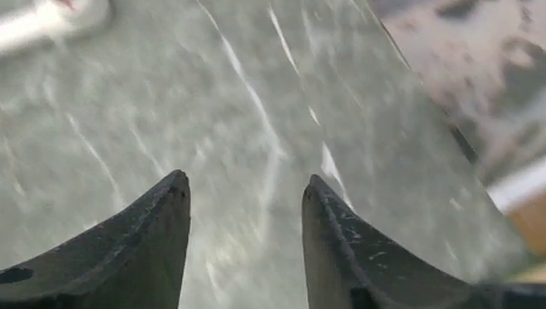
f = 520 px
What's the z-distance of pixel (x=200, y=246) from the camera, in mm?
374 mm.
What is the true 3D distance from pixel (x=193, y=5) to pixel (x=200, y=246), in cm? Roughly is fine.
18 cm.
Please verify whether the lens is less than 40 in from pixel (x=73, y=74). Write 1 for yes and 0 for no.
1
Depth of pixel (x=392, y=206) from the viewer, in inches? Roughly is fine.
15 in.
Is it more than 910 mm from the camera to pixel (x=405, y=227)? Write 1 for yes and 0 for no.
0
